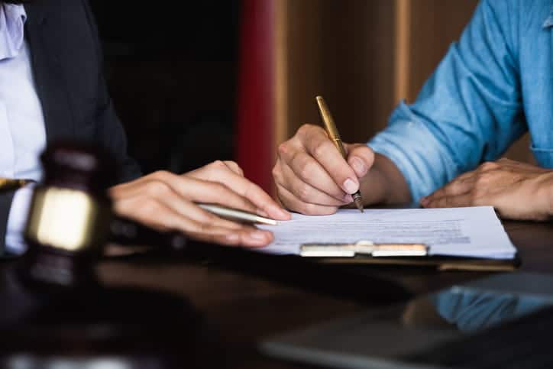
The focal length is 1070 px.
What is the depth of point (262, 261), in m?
0.757
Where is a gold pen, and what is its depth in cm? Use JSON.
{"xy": [335, 140], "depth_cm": 106.9}
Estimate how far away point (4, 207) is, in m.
0.896
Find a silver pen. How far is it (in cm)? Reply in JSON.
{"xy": [237, 215], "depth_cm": 89.7}
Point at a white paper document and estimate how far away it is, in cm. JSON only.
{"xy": [402, 229], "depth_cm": 89.8}
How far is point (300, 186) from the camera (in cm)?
106.5
